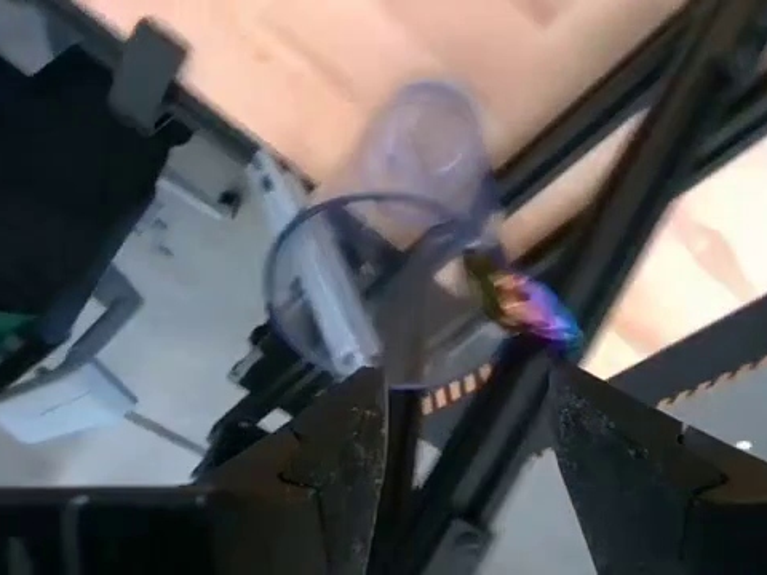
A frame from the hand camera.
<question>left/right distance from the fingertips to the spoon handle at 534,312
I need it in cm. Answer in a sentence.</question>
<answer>My estimate is 2.2 cm right.</answer>
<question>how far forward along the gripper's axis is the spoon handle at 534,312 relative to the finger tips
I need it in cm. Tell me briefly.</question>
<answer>About 4.8 cm, forward only.</answer>
